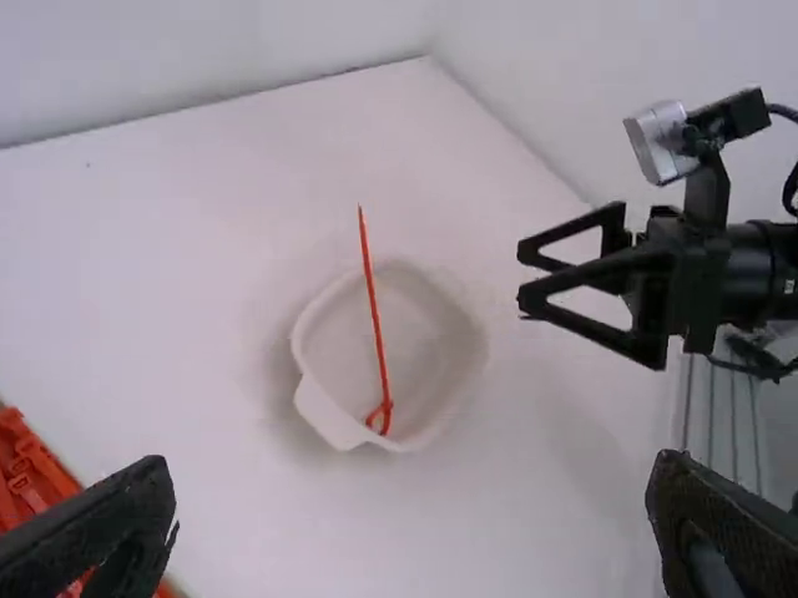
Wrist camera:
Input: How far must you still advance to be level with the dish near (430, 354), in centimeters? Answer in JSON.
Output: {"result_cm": 33.4}
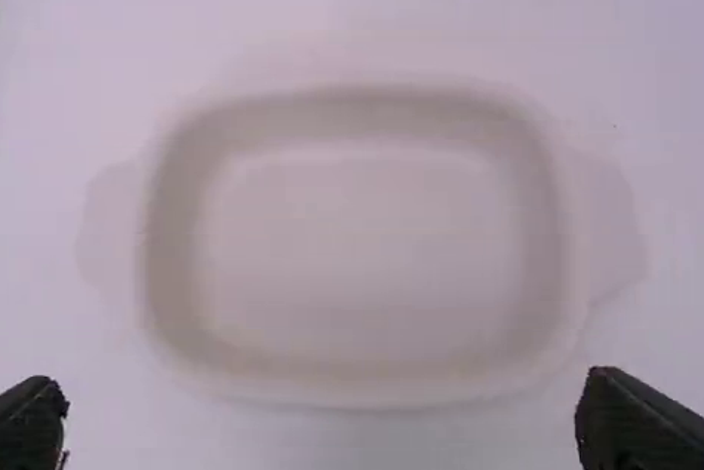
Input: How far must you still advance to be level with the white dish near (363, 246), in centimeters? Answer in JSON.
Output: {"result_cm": 17.0}
